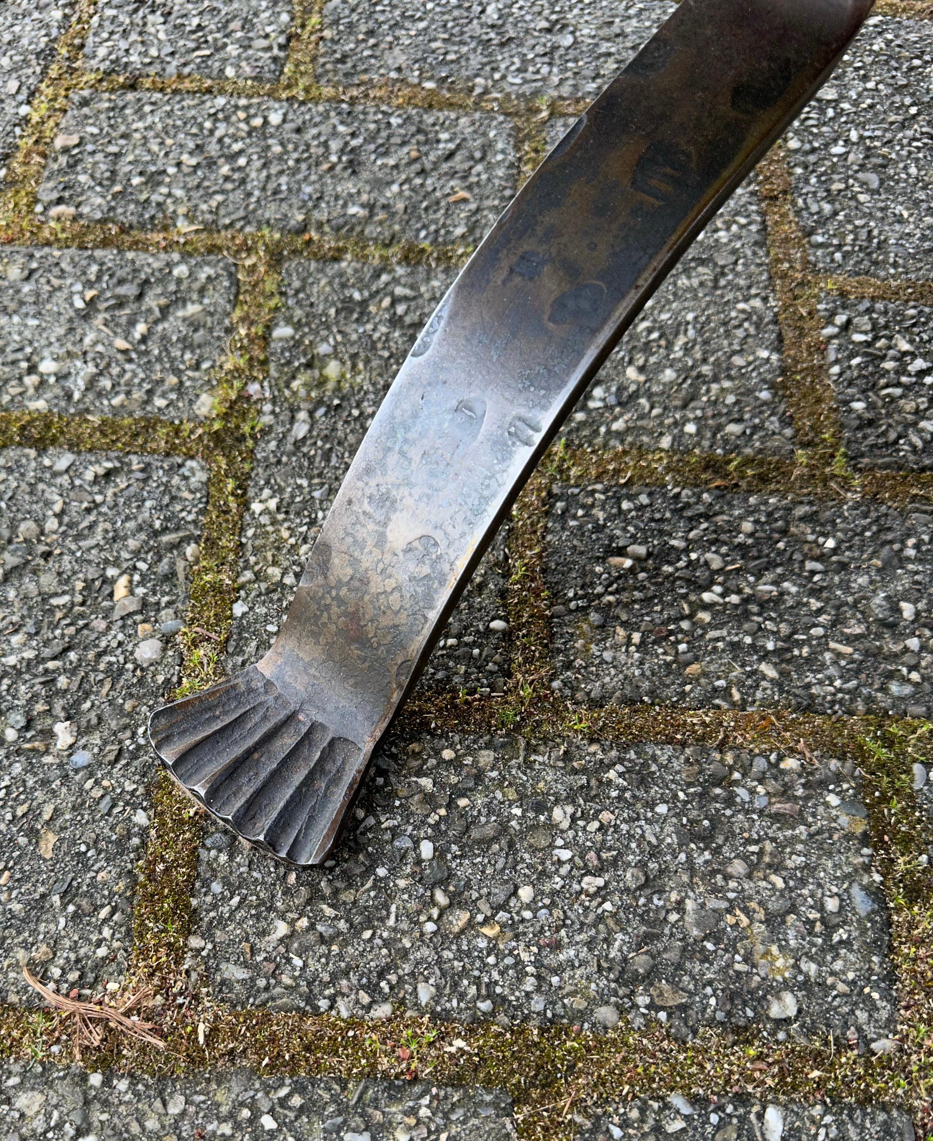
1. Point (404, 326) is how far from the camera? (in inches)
about 23.6 in
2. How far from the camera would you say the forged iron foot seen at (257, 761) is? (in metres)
about 0.468 m
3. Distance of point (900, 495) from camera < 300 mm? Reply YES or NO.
NO
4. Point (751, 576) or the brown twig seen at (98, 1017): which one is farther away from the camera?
point (751, 576)
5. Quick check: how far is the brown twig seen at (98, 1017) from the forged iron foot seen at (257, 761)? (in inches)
about 3.2 in
